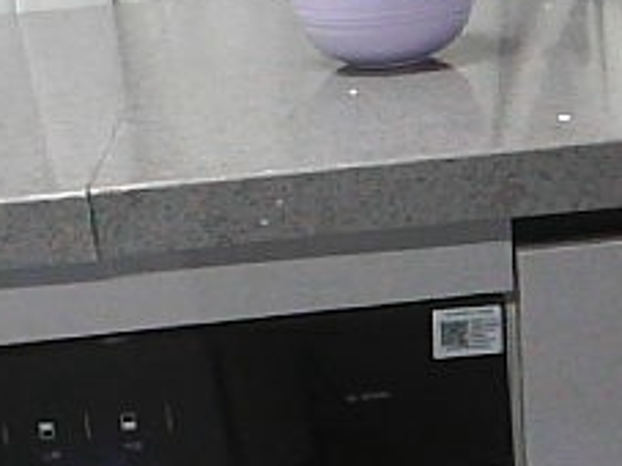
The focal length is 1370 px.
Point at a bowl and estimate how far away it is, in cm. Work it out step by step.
Pixel: (382, 12)
Edges: (299, 20), (468, 9)
Apparent size = sqrt((468 - 299)^2 + (20 - 9)^2) = 169 px
Physical size: about 11.4 cm
Depth = focal length * physical size / apparent size = 1370 * 11.4 / 169 = 92.4 cm
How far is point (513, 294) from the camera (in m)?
0.787
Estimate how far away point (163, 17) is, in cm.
124.6
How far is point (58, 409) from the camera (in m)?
0.795
